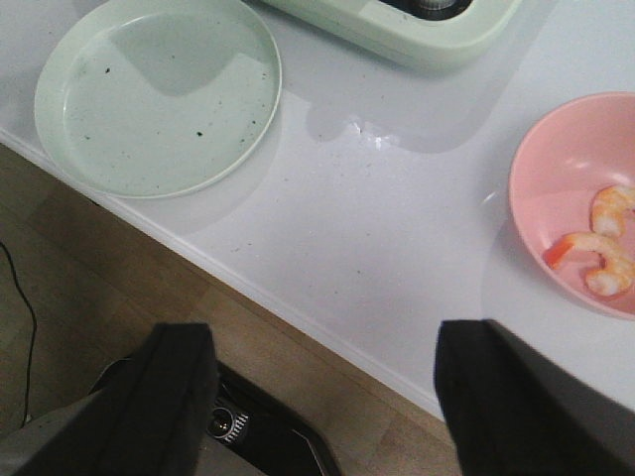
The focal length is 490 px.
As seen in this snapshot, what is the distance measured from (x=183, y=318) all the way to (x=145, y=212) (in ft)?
2.835

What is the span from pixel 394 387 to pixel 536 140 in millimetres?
172

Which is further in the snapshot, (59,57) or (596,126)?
(59,57)

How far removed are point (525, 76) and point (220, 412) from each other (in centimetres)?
77.3

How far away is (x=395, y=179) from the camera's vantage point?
1.140 feet

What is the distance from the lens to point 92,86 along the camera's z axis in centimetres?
38.7

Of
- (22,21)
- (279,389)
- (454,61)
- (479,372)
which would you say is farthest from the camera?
(279,389)

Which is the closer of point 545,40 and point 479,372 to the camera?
point 479,372

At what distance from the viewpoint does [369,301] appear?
0.320 metres

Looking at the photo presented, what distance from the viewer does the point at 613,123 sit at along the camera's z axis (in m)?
0.301

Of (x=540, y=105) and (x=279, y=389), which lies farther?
(x=279, y=389)

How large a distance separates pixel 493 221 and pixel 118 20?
1.085ft

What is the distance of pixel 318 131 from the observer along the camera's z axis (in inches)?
14.30

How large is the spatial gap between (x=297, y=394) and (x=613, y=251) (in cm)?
87.4

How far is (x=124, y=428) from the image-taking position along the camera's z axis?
8.6cm

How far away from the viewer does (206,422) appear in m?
0.110

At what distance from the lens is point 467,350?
99mm

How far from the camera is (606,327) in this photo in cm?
30.6

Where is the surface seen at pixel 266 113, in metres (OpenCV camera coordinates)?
(-0.036, -0.084, 0.365)

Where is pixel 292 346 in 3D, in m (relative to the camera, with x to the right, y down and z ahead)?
(-0.050, 0.273, 1.109)

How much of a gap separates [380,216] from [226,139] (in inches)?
4.98

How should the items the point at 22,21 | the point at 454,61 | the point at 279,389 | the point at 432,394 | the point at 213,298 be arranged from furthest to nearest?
the point at 213,298 → the point at 279,389 → the point at 22,21 → the point at 454,61 → the point at 432,394

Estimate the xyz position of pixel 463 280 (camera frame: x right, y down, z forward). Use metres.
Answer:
(0.098, 0.035, 0.321)
